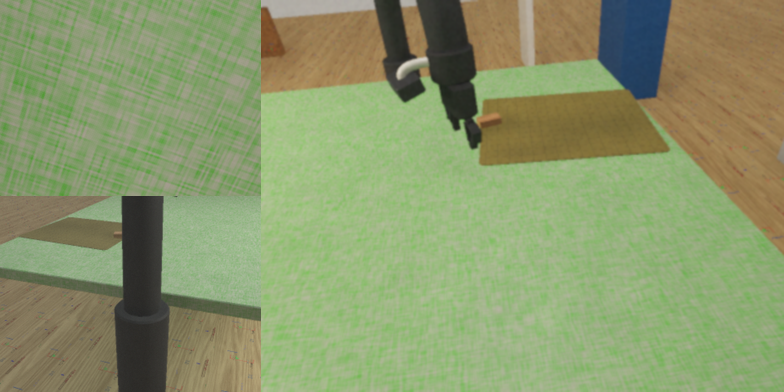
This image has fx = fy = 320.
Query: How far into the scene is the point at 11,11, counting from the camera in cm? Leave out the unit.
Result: 11.1
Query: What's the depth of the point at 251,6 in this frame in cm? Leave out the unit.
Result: 10.7
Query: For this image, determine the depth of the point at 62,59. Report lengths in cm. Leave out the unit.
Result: 11.5
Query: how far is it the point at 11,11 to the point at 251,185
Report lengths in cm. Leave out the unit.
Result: 11.2
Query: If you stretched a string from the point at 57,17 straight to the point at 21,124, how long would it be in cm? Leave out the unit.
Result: 4.3
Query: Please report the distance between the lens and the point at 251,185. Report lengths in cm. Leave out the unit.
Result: 12.6
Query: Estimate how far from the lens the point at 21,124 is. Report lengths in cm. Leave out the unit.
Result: 12.2
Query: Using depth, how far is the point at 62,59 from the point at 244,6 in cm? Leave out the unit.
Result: 6.7
